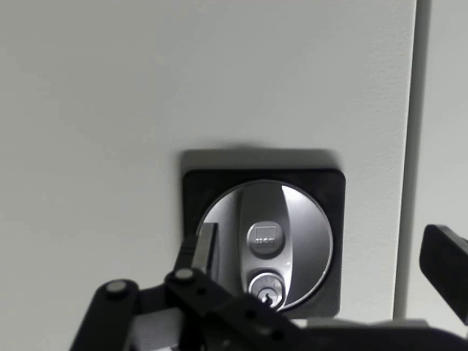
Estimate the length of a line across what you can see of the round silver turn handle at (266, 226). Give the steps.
Actual span ≈ 7.4 cm
Edge pixels: (255, 180), (288, 308)
Span in pixels = √((288 − 255)² + (308 − 180)²) = 132 px
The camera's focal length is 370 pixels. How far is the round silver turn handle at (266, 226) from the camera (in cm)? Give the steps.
Distance = focal length × actual span / span in pixels = 370 × 7.4 / 132 = 20.7 cm
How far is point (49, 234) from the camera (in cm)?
19.9
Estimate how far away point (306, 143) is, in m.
0.19
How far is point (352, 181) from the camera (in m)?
0.20
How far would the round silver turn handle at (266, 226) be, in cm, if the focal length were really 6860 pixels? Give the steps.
Distance = focal length × actual span / span in pixels = 6860 × 7.4 / 132 = 384.6 cm
